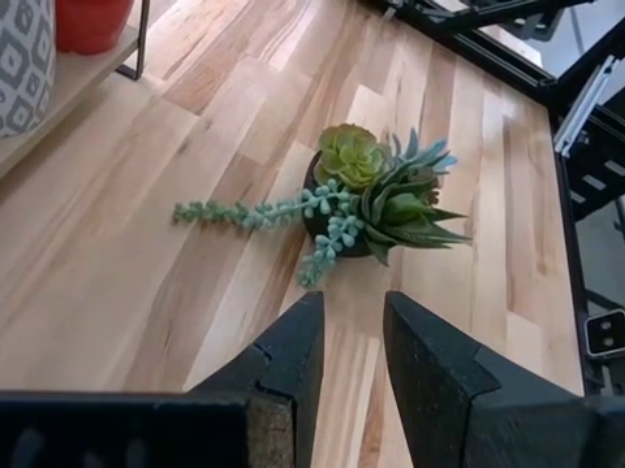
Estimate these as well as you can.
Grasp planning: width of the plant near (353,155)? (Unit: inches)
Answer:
roughly 2.1 inches
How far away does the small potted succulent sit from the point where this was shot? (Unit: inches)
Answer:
12.0 inches, roughly.
